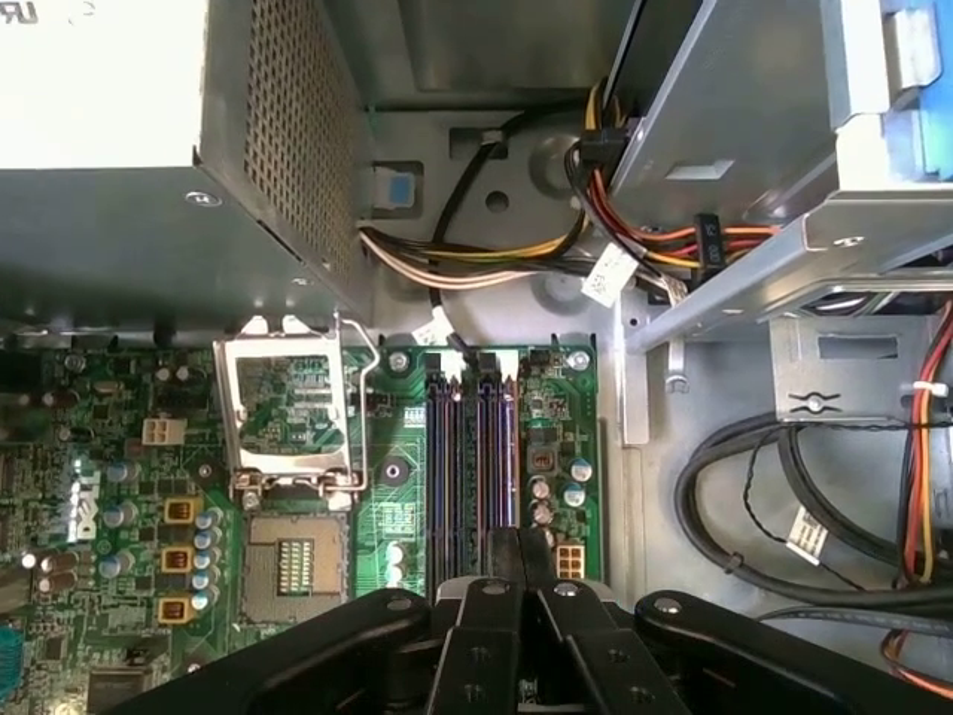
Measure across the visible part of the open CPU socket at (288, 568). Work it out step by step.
Real span ≈ 3.9 cm
Opposite edges: (244, 568), (346, 568)
Apparent span = 346 − 244 = 102 px
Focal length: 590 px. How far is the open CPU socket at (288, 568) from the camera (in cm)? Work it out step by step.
Distance from the camera = focal length × real span / apparent span = 590 × 3.9 / 102 = 22.6 cm
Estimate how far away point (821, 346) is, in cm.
19.3
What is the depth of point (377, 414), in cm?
23.3
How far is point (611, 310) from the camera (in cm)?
24.7
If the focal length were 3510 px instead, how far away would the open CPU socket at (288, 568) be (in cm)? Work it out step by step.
Distance from the camera = focal length × real span / apparent span = 3510 × 3.9 / 102 = 134.2 cm
